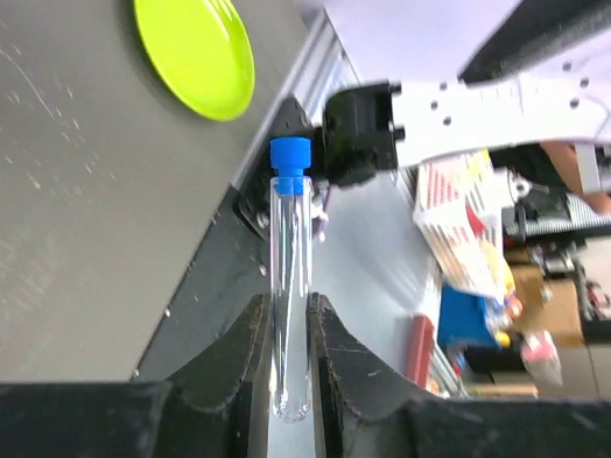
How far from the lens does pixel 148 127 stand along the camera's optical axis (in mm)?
380

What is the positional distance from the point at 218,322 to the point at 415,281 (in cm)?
53.0

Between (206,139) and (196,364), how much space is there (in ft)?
1.235

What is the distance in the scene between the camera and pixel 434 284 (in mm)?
939

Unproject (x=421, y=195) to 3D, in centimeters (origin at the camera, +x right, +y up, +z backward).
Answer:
(22.7, 6.6, -90.8)

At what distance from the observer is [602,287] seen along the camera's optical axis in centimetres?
354.6

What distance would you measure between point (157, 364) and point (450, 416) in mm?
349

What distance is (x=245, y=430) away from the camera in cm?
6.7

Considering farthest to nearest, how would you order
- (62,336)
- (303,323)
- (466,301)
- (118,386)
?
(466,301), (62,336), (303,323), (118,386)

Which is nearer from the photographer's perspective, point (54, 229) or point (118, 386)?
point (118, 386)

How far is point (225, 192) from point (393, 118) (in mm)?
174

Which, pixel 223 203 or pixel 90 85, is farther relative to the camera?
pixel 223 203

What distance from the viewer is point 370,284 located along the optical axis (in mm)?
688

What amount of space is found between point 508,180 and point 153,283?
1.219 metres

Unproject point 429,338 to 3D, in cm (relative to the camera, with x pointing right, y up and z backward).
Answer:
(21.3, -18.8, -78.2)

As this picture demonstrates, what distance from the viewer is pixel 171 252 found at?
0.379 meters

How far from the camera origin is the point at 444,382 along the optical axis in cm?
86.2

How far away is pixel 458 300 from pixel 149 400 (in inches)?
106.99

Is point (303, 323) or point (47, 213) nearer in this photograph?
point (303, 323)

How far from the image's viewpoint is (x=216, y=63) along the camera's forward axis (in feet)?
1.514

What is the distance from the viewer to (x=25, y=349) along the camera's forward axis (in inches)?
10.48

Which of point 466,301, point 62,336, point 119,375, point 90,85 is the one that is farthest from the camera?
point 466,301

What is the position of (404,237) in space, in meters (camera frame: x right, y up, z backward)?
(0.179, -0.015, -0.838)
